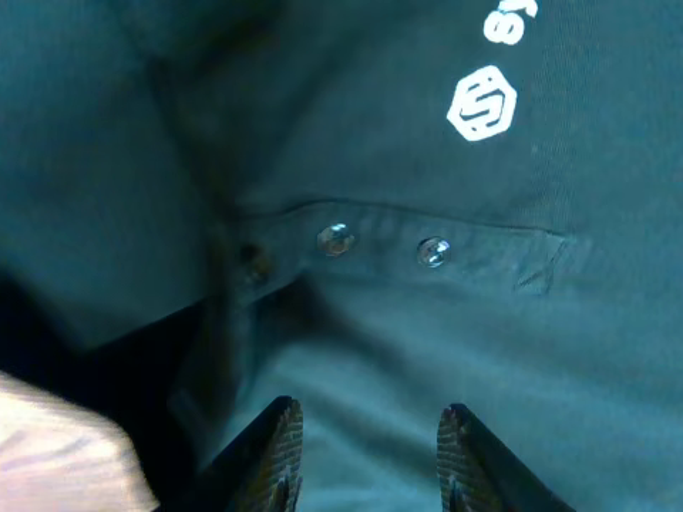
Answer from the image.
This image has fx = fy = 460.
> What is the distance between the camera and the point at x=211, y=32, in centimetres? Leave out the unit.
14.6
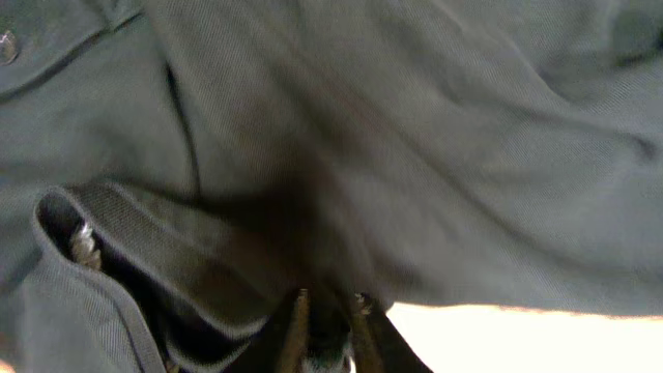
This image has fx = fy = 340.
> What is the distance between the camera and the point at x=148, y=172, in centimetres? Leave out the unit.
13.7
